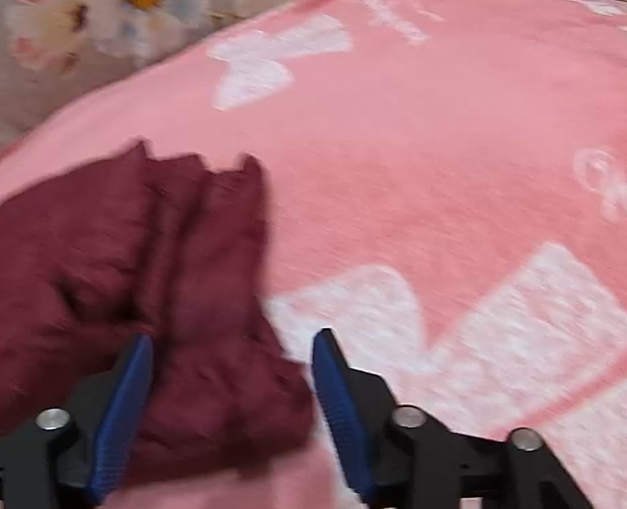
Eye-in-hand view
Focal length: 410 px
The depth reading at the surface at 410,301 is 25.4 cm.
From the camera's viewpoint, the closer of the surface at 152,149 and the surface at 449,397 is the surface at 449,397.
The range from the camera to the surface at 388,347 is 23.7 cm.
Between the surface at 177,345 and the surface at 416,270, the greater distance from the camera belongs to the surface at 416,270.
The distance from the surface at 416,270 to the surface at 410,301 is 2.4 cm.
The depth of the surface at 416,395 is 21.4 cm.
